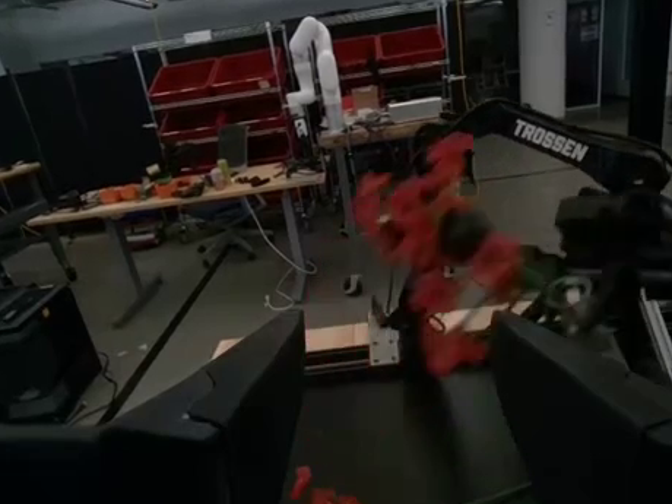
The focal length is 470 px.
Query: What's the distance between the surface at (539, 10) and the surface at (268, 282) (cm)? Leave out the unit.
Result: 458
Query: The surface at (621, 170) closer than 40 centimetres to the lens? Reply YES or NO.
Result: NO
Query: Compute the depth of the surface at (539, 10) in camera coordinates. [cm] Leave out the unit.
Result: 536
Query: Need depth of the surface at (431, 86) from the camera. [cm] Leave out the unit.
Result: 460
